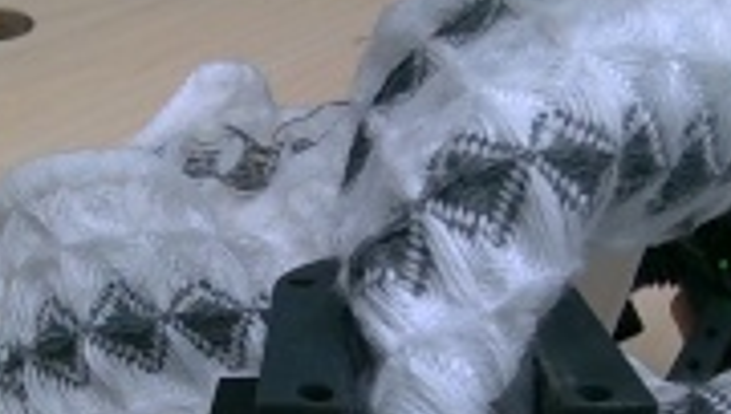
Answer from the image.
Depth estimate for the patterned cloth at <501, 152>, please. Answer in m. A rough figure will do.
approx. 0.09 metres
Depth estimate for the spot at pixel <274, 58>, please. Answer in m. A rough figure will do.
approx. 0.54 metres
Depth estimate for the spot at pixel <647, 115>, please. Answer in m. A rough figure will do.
approx. 0.10 metres
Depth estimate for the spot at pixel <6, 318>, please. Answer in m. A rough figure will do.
approx. 0.14 metres
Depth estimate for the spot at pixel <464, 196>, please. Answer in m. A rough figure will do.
approx. 0.09 metres
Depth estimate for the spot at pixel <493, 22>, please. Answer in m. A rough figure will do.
approx. 0.10 metres
